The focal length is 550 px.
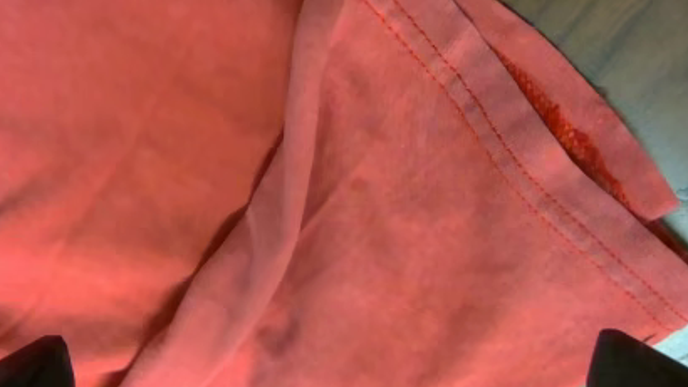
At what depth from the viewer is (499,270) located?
0.182 m

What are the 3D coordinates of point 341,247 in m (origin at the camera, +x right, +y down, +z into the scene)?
(-0.001, 0.019, 0.190)

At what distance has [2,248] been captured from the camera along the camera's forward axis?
22.5 cm

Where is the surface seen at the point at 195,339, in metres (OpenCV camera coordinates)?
(-0.059, 0.057, 0.213)

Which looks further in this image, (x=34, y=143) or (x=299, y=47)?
(x=34, y=143)

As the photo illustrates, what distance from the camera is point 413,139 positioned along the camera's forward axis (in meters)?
0.173

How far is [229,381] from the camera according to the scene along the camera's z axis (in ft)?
0.746

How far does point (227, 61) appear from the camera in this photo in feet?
0.582

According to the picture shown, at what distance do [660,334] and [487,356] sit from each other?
0.056 m

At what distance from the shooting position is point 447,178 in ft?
0.573

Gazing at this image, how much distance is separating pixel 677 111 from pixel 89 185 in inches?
7.96

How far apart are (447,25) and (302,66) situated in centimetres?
4.6

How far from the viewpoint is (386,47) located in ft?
0.538

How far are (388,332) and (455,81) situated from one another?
94 millimetres

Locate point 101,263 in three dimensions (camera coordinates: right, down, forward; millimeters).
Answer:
(-99, 29, 220)

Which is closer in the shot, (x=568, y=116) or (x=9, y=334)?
(x=568, y=116)

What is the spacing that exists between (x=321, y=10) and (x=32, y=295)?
0.584 feet

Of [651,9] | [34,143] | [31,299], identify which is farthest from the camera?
[31,299]

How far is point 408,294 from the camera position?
193 mm

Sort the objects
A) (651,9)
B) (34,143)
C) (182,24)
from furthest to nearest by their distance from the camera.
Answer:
(34,143) → (182,24) → (651,9)

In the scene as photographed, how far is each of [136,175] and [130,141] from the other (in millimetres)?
13

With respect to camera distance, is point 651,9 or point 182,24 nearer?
point 651,9

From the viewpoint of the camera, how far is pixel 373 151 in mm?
177
